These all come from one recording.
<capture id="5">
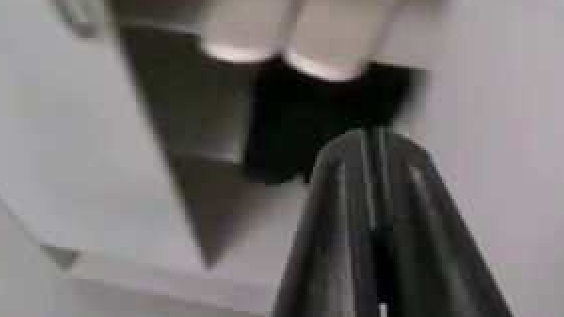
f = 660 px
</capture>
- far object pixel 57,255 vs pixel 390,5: pixel 57,255
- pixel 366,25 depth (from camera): 62.9 centimeters
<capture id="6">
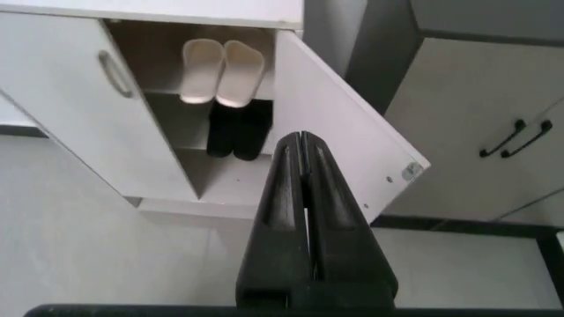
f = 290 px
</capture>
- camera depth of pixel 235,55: 63.8 centimeters
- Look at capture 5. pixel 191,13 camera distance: 65.3 centimeters
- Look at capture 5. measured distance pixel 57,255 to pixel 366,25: 69.5 centimeters
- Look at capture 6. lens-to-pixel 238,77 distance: 62.4 centimeters
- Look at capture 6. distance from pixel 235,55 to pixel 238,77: 5.5 centimeters
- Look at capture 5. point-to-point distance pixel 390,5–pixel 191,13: 19.3 centimeters
